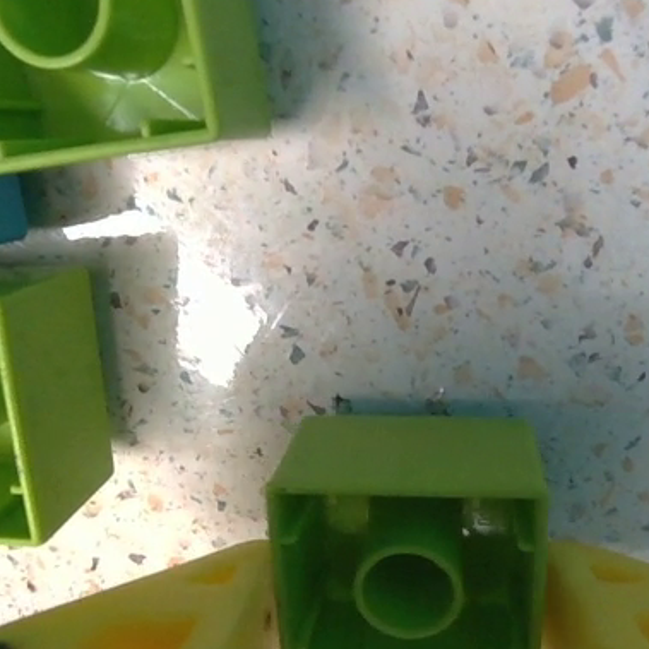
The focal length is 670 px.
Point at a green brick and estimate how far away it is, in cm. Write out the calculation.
Pixel: (406, 521)
Endpoints: (274, 565), (545, 565)
Apparent size = 545 − 274 = 271 px
Actual size ≈ 3.2 cm
Distance = focal length × actual size / apparent size = 670 × 3.2 / 271 = 7.9 cm
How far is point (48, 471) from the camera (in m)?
0.08
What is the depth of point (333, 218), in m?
0.09
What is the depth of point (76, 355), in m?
0.09
